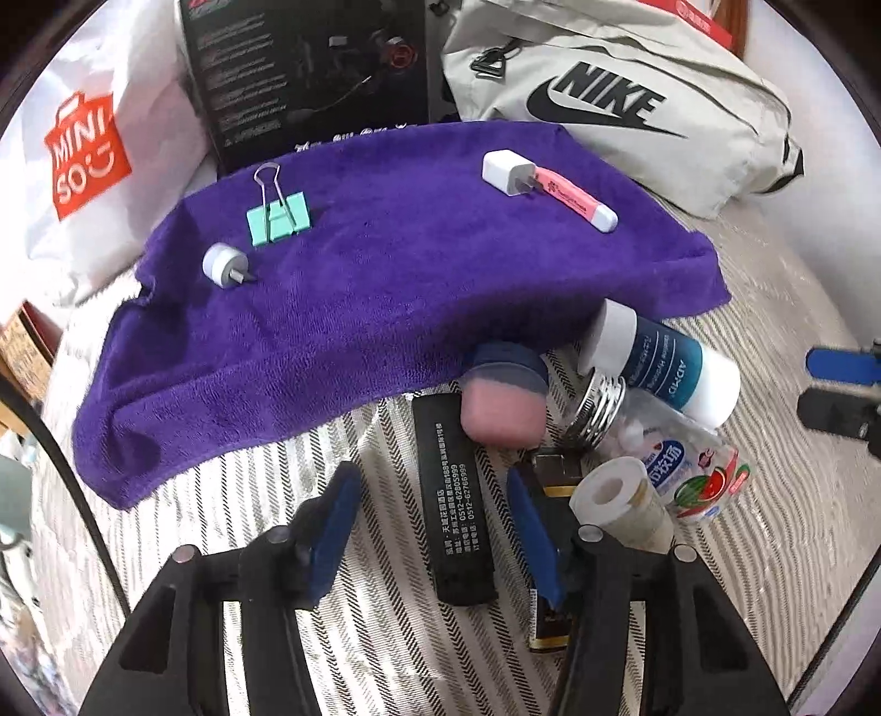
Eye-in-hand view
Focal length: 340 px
> Scanning the photo from top to bottom, which of the green binder clip or the white-capped blue bottle at (661, 364) would you reach last?
the white-capped blue bottle
> For someone standing behind the camera and looking the same way, is the white-capped blue bottle at (661, 364) to their left or right?
right
> Would a depth camera at this viewpoint give the white charger a lesser depth reading than the white-capped blue bottle at (661, 364)?
no
